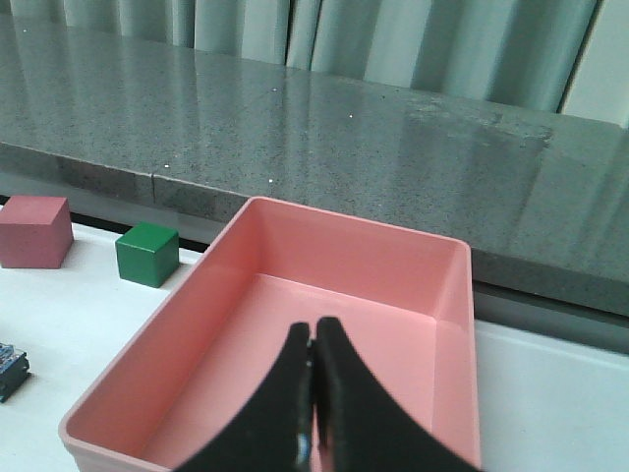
How far is the spot at (145, 149) from where the picture was taken, in millimetres? Just the number.
611
Could you work out the distance between the pink bin seen at (198, 325) and the spot at (505, 328), in millimetres? Just the number.
332
How far from the camera would you say the pink bin seen at (198, 325) is, in millimetres? Just the number.
427
Which of the spot at (467, 313) and the spot at (609, 337) is the camera farther from?
spot at (609, 337)
